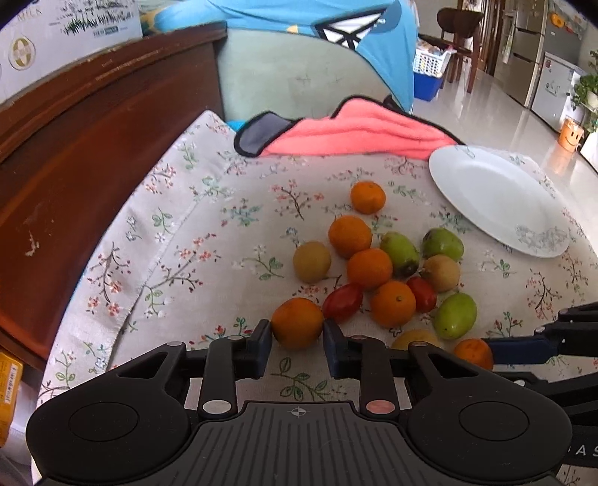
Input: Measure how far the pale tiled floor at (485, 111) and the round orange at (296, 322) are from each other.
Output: 218.7cm
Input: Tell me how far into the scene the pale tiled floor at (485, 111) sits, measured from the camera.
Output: 148.1cm
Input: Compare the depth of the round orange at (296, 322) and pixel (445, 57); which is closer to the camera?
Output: The round orange at (296, 322)
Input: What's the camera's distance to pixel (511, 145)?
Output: 113.1cm
